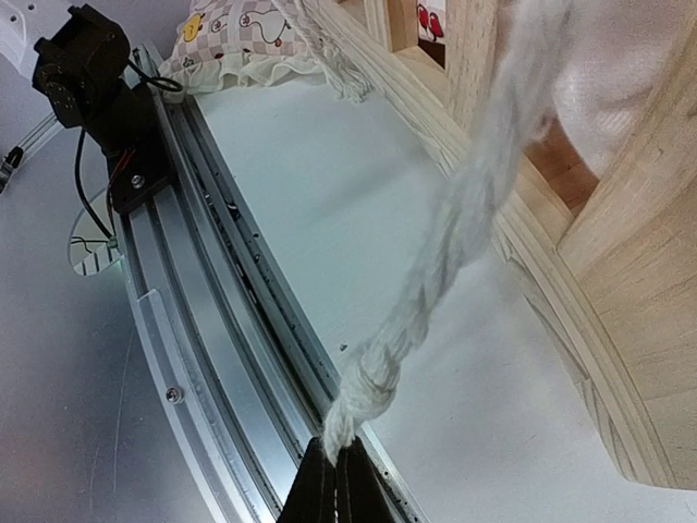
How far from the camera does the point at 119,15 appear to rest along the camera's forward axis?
1.226 ft

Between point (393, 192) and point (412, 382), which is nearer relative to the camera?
point (412, 382)

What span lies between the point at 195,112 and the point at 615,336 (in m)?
0.41

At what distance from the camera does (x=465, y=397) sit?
20.9 cm

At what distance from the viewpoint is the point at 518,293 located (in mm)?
228

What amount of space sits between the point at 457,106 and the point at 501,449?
189 millimetres

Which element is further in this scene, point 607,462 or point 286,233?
point 286,233

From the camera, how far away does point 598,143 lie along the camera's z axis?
7.5cm

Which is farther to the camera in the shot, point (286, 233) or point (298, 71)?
point (298, 71)

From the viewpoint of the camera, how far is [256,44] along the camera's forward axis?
34.2 centimetres

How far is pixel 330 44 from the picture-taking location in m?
0.32

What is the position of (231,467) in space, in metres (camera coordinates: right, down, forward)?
(-0.068, 0.129, 0.204)

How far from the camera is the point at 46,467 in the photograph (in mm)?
223

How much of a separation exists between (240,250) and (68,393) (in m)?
0.20

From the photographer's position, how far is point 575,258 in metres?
0.10

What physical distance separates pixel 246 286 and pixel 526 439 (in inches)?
8.35

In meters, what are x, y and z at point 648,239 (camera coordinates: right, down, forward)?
(0.069, -0.005, 0.064)

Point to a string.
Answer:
[457,218]

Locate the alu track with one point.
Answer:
(234, 327)
